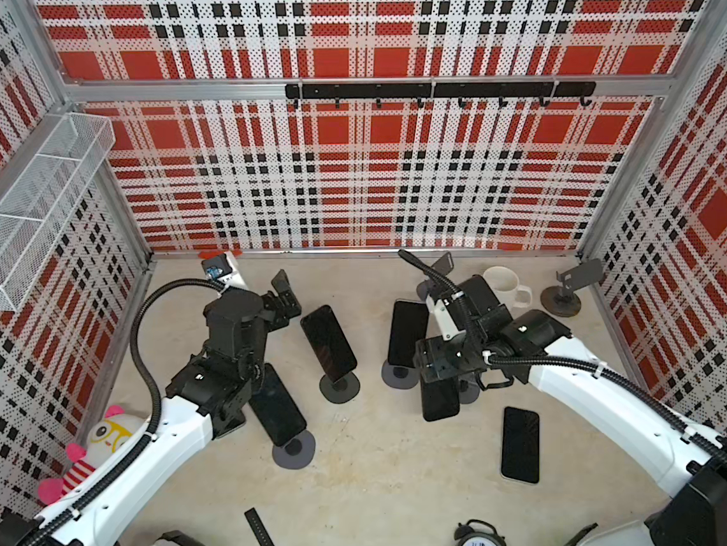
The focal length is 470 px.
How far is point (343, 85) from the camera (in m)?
0.897
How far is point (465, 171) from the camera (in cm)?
111.0
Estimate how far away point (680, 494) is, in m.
0.425
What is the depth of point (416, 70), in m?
0.907
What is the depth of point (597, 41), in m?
0.866
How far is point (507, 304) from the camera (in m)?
1.085
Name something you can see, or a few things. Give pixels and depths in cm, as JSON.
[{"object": "black hook rail", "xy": [542, 90], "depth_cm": 89.6}]
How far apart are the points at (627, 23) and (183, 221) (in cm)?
103.0
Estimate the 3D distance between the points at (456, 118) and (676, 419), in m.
0.737
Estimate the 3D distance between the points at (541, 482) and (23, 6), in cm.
123.4
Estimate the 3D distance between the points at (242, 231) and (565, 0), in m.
0.856
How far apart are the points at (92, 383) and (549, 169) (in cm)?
115.4
